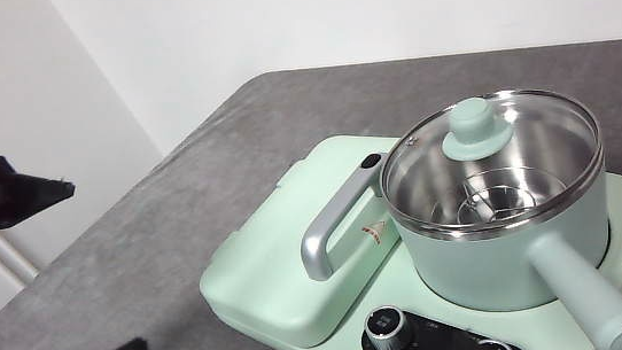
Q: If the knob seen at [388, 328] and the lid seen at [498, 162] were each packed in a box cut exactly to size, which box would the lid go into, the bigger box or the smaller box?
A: The bigger box
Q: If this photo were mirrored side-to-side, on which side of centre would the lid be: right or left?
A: Left
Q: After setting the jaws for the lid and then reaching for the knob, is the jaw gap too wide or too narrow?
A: Too wide
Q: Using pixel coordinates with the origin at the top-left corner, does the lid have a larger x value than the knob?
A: Yes
